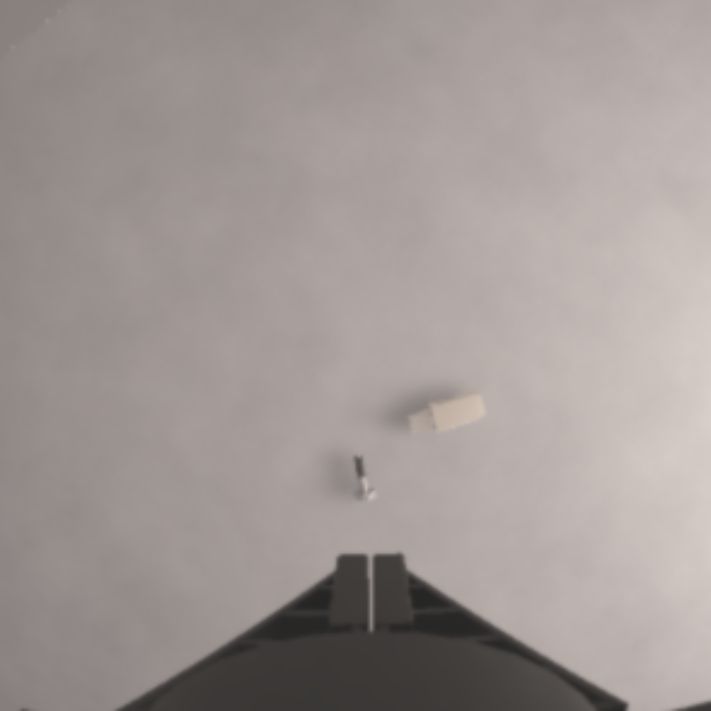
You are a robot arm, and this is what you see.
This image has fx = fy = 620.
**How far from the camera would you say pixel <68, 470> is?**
Approx. 409 mm.

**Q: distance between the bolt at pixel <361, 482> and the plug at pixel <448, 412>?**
Approx. 72 mm.

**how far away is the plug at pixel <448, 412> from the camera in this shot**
Approx. 391 mm.

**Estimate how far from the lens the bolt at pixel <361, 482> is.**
Approx. 397 mm.

